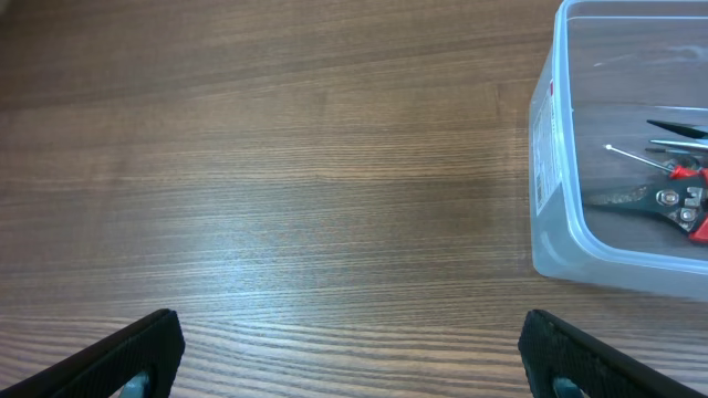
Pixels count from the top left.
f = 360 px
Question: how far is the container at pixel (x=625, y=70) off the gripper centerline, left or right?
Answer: right by 24.8 cm

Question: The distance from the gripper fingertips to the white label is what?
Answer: 20.4 cm

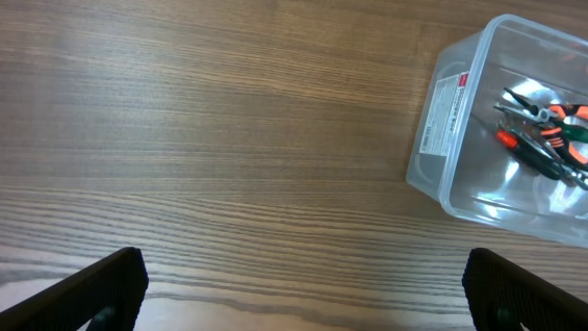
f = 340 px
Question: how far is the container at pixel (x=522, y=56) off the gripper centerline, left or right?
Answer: right by 24.3 cm

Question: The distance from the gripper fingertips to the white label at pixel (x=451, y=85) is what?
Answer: 28.5 cm

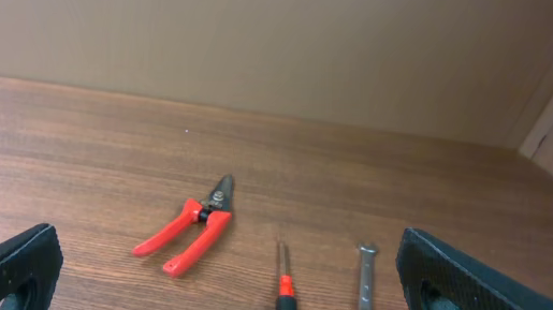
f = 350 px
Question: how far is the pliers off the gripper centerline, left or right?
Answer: left by 2.3 cm

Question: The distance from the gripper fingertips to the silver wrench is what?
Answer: 32.3 cm

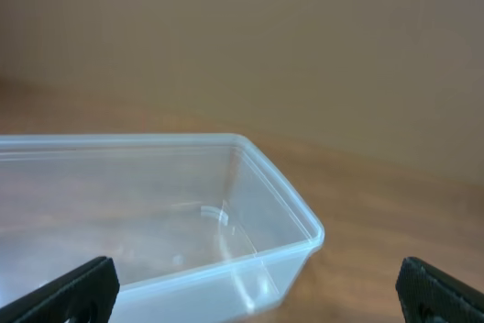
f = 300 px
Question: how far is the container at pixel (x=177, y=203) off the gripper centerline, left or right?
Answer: left by 10.9 cm

